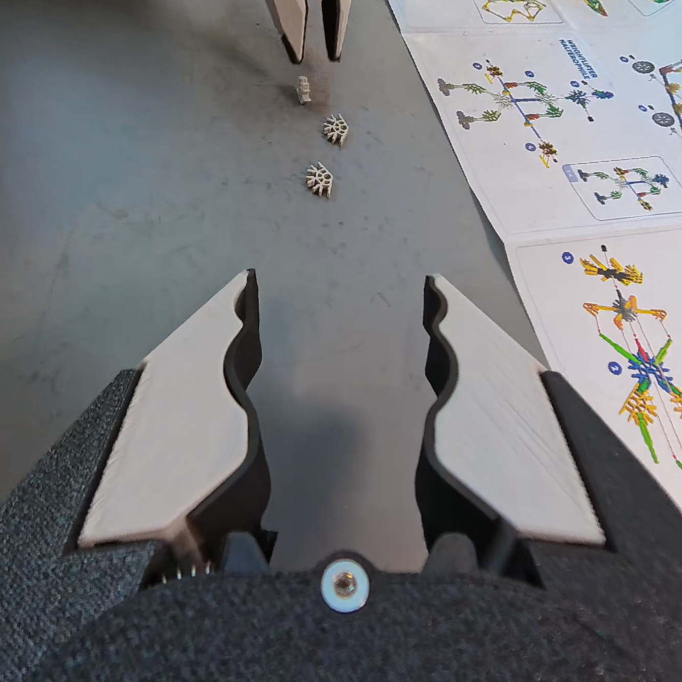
I want the one farther from the camera, the surface at (494, 76) or the surface at (653, 315). Reply in plain English. Depth comparison of the surface at (494, 76) and the surface at (653, 315): the farther is the surface at (494, 76).
Am I right that the surface at (69, 460) is closer to the camera than the surface at (129, 181), or not? (Y/N) Y
Calculate the distance from the surface at (498, 190) to the surface at (129, 181). Reply in plain English. The Euclidean distance from the surface at (498, 190) to the surface at (129, 181) measures 20.0 centimetres.
What depth does the camera see the surface at (345, 316) at? Reply in plain English. Judging by eye, the surface at (345, 316) is 19.2 centimetres from the camera.
